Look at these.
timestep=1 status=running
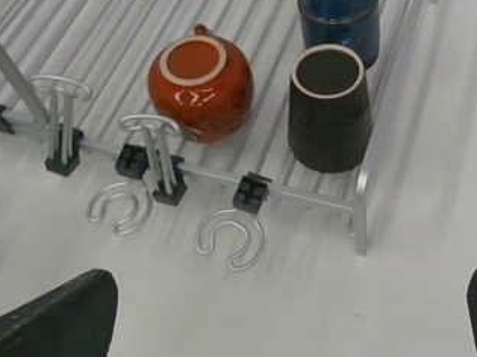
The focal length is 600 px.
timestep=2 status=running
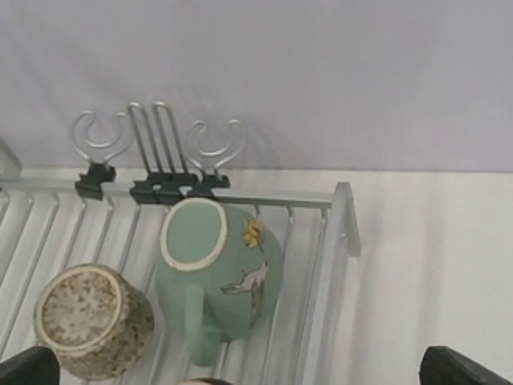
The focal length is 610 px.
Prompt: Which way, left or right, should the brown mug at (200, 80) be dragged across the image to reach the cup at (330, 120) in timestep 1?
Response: right

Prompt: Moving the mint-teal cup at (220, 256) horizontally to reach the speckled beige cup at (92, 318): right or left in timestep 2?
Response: left

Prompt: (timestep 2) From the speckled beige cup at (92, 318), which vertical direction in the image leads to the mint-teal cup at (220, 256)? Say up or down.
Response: up

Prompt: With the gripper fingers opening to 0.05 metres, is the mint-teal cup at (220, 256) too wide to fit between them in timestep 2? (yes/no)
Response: yes

